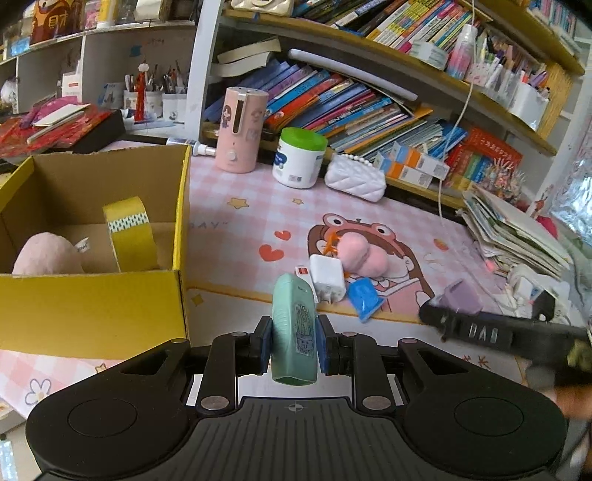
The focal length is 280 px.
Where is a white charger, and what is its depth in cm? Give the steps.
Location: (328, 278)
Endpoints: (323, 255), (330, 302)
Apparent size = sqrt((330 - 323)**2 + (302 - 255)**2) = 48 px
Real size ~ 6.0 cm
Depth = focal length * real size / apparent size = 280 * 6.0 / 48 = 35.0 cm
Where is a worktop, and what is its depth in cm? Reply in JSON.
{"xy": [237, 237], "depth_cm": 37.5}
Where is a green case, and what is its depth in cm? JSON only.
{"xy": [295, 329], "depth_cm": 12.9}
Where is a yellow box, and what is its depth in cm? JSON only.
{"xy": [89, 311], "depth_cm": 15.1}
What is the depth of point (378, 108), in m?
0.561
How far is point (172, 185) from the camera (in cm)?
32.1
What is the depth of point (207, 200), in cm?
42.5
